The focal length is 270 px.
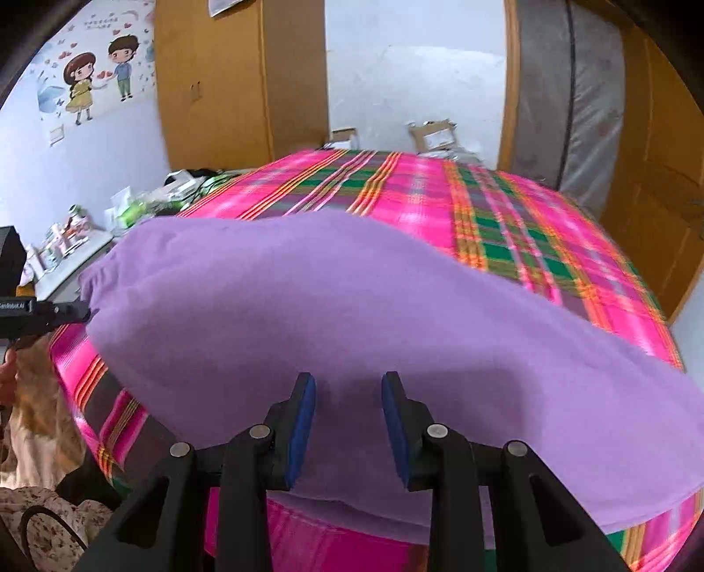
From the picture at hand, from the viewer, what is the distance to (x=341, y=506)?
9.7 centimetres

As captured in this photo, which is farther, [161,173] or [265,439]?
[161,173]

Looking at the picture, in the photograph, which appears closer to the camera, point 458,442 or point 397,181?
point 458,442

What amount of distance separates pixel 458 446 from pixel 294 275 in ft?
0.503

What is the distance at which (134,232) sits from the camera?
25.8cm

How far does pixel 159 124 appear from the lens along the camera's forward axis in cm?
100.9

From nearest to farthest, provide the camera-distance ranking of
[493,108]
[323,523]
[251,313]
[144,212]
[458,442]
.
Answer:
[458,442]
[323,523]
[251,313]
[144,212]
[493,108]

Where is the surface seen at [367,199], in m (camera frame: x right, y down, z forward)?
(0.024, -0.151, 0.349)

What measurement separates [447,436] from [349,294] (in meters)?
0.115

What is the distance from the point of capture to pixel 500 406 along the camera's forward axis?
0.119 metres

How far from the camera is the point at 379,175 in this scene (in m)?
0.437

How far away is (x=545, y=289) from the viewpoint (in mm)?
203

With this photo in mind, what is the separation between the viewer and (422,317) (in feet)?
0.520

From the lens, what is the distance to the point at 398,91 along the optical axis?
41.41 inches

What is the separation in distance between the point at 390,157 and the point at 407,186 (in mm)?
237

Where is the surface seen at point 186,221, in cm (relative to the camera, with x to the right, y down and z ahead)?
(-20.8, -11.2, 28.6)

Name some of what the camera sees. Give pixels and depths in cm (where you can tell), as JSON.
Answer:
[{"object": "bed", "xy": [506, 220], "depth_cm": 31.1}, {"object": "wrapped mattress", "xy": [568, 101]}, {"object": "garment", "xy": [330, 299], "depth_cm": 17.1}]

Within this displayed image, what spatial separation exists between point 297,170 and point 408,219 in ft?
1.020
